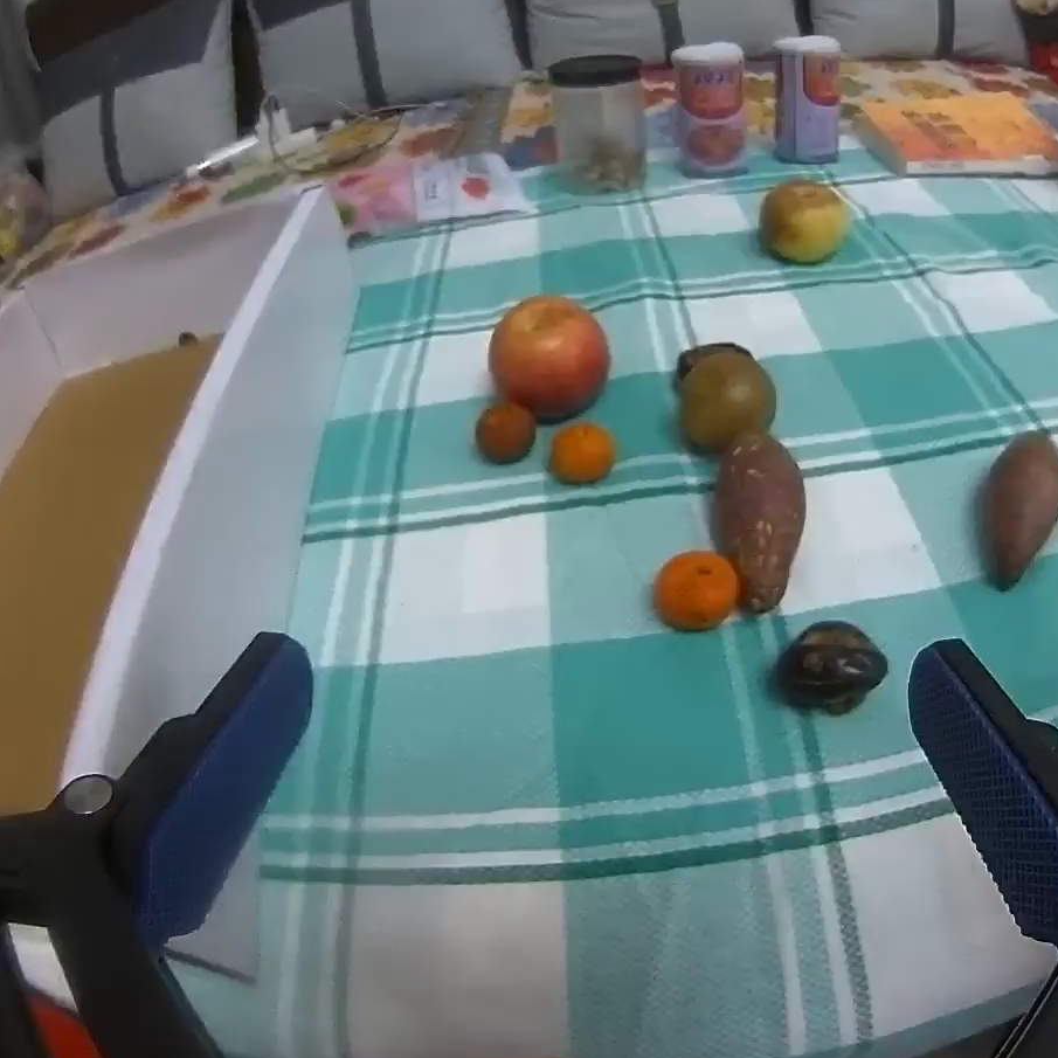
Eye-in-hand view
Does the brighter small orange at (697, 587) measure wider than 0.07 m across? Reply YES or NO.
NO
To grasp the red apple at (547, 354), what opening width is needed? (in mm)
Around 65 mm across.
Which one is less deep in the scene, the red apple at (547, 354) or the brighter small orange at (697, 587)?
The brighter small orange is nearer.
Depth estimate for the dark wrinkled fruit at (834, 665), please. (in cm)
The depth is 23.6 cm.
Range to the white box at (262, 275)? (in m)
I'd say 0.367 m.
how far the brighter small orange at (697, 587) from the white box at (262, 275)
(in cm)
That's roughly 28.8 cm.
